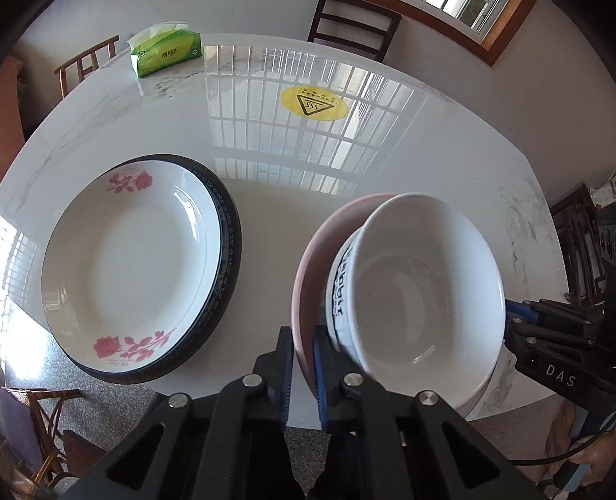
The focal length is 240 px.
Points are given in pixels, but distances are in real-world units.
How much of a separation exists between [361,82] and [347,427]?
1.612 ft

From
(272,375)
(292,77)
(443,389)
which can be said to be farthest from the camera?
(292,77)

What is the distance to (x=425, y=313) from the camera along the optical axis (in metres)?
0.148

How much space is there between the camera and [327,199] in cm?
23.2

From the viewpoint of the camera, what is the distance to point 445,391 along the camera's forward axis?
0.349 ft

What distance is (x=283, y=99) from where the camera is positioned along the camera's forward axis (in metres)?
0.292

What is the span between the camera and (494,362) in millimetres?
97

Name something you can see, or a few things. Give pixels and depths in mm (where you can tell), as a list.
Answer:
- green tissue box (166, 52)
- yellow warning sticker (314, 103): 300 mm
- dark-rimmed plate (229, 248): 156 mm
- white rose-patterned plate (129, 267): 154 mm
- pink bowl (306, 264): 122 mm

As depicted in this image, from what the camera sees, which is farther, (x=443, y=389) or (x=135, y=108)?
(x=135, y=108)

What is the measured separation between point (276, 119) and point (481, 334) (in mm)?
301

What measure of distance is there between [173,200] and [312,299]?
0.459 feet

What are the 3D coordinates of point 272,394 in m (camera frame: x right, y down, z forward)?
(-0.012, 0.049, 0.071)

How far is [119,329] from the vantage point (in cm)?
13.1

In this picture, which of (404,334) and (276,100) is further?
(276,100)

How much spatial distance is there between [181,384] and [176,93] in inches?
14.75

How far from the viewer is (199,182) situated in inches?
6.42

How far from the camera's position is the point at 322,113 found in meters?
0.292

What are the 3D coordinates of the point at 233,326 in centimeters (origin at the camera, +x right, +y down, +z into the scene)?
(-5.5, 5.7, 16.9)
